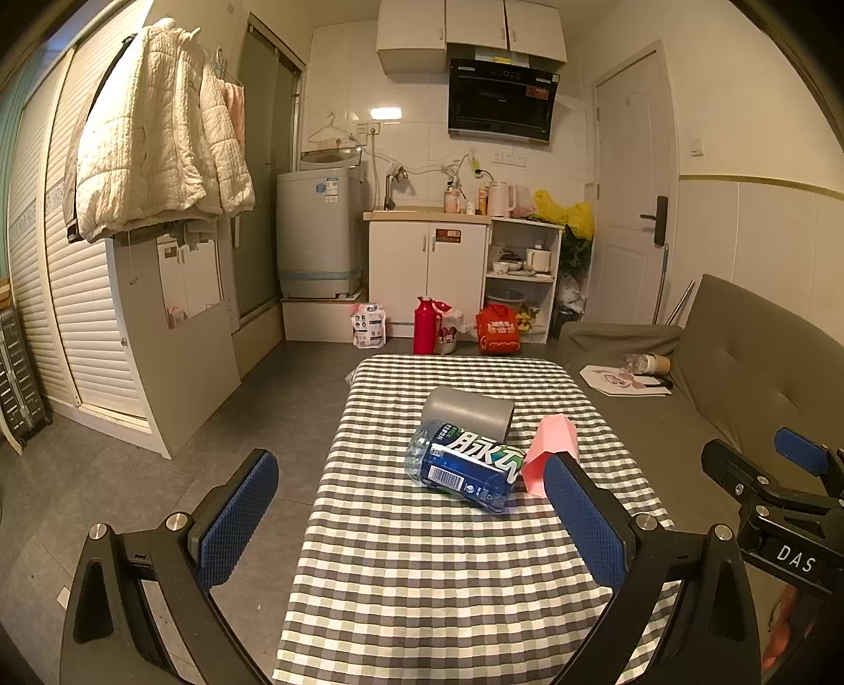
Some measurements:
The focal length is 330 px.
> Does the blue labelled bottle stretch wider than 0.1 m? (yes/no)
no
> The washing machine is how far from the camera?
The camera sees the washing machine at a depth of 1.629 m.
> So how far away from us is the blue labelled bottle in this picture?
The blue labelled bottle has a depth from the camera of 0.295 m.
